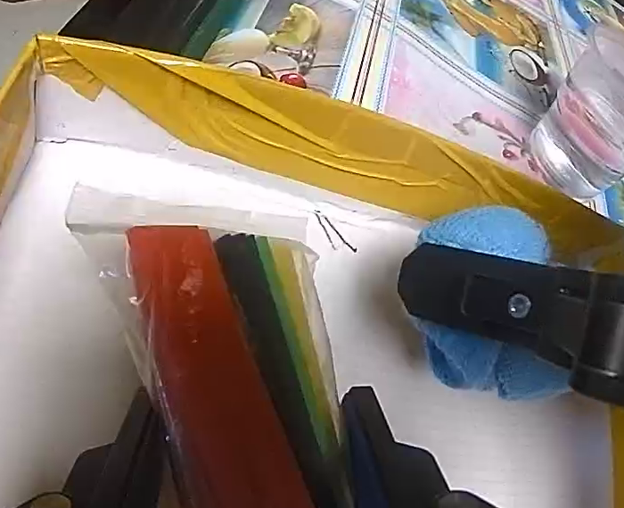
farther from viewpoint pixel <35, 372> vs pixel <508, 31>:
pixel <508, 31>
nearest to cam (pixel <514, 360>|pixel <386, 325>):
pixel <514, 360>
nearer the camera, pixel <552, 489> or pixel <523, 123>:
pixel <552, 489>
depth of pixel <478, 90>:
292mm
